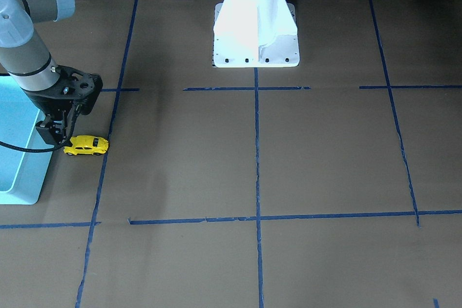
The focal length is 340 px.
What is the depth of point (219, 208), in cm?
84.3
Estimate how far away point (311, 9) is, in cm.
113.7
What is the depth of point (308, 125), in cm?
95.7
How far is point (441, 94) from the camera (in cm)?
101.6
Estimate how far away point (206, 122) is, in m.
0.940
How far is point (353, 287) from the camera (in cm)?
77.5
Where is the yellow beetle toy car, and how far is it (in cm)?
(83, 144), 85.2 cm
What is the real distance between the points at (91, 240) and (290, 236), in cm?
47.1
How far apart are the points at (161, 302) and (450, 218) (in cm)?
72.1
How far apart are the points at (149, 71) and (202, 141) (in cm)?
29.7
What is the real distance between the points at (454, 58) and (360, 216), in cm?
63.4
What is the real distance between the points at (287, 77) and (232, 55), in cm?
18.1
